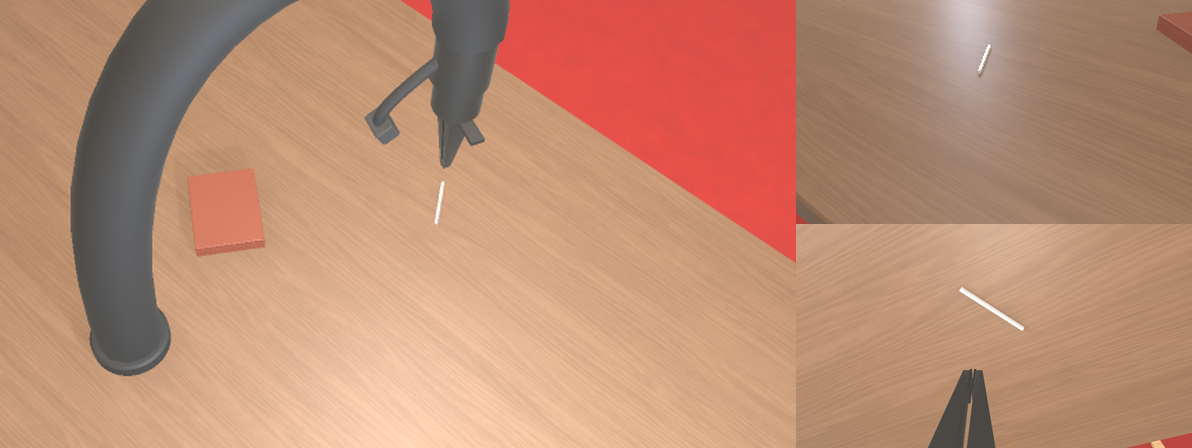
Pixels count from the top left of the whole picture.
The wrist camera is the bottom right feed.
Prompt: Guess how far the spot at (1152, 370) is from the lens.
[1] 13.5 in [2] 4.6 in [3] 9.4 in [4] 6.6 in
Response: [3]

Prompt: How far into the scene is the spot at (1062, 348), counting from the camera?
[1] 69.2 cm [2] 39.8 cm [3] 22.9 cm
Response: [3]

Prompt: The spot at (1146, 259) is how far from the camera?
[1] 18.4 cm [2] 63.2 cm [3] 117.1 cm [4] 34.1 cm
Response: [1]

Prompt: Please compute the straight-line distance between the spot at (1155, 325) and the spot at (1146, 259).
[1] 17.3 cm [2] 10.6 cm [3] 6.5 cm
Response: [3]

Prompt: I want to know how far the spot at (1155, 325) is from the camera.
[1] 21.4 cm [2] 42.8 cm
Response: [1]

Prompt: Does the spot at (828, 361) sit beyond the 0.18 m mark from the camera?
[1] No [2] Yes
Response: [2]

